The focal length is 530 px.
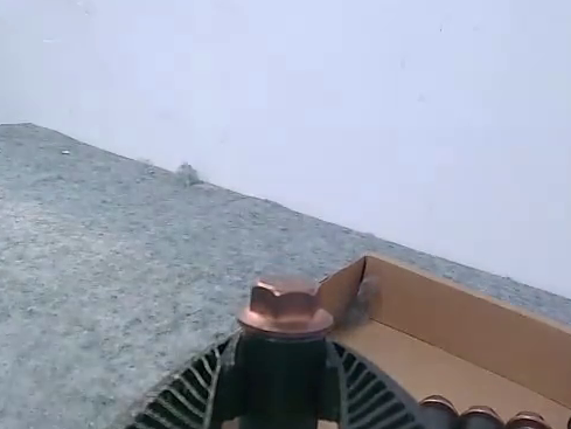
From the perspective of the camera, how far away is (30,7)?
59.8cm

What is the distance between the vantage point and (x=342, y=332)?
294 mm

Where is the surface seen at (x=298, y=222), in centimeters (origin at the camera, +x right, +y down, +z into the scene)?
(1.1, 0.7, 46.0)

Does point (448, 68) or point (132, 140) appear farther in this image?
point (132, 140)

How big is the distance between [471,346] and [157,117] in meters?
0.39

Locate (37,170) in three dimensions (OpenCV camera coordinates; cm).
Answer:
(-22.8, -4.0, 50.5)

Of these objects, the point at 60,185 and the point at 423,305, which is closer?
the point at 423,305

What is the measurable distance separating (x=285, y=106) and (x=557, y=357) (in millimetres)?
302

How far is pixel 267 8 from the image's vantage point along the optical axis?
1.485 ft

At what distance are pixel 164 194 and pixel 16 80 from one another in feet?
0.95

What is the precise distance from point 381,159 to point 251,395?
1.114 ft

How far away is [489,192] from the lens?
39.4 centimetres

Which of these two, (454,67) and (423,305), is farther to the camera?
(454,67)

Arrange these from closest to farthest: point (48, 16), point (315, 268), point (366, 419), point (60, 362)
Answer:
point (366, 419), point (60, 362), point (315, 268), point (48, 16)

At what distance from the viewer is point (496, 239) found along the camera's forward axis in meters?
0.40

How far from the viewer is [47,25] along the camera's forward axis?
0.59 meters

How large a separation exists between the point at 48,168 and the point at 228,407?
0.46 meters

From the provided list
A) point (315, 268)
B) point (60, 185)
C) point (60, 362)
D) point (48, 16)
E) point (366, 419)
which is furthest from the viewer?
point (48, 16)

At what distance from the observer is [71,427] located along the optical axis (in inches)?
8.37

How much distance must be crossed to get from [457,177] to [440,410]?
0.730 ft

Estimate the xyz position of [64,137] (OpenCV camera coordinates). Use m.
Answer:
(-0.252, -0.088, 0.626)

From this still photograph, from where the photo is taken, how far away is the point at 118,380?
0.24 metres

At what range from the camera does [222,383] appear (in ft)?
0.36
